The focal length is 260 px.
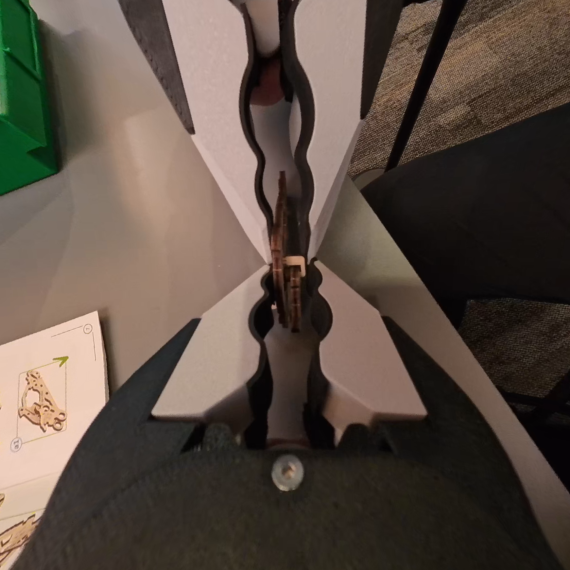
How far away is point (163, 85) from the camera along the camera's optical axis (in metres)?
0.09

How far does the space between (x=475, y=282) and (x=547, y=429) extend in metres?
0.58

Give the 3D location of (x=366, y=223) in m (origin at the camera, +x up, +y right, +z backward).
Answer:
(0.039, 0.053, -0.168)

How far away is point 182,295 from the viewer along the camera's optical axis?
0.576 ft

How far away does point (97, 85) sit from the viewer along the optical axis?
231mm

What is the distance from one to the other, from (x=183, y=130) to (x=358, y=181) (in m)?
0.79

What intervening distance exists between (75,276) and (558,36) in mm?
1619

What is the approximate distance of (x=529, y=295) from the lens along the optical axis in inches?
10.77

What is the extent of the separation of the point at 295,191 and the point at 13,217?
0.726ft

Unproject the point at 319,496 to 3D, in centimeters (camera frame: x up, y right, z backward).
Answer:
(-3.7, 0.6, -4.5)

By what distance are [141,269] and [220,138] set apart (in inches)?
4.75

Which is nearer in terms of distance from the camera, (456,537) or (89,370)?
(456,537)

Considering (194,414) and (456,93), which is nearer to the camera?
(194,414)

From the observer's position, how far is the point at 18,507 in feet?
0.47

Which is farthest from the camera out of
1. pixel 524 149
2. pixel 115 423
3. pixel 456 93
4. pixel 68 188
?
pixel 456 93

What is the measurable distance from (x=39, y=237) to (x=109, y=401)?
0.21m

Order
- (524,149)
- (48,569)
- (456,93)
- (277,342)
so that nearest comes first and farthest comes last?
(48,569) → (277,342) → (524,149) → (456,93)

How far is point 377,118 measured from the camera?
3.160 feet

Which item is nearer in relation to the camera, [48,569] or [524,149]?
[48,569]

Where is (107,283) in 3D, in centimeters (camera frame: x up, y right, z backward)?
(0.1, -12.3, -18.6)

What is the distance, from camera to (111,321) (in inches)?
7.03

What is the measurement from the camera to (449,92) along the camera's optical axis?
37.41 inches

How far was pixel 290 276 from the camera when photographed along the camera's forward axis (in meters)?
0.13
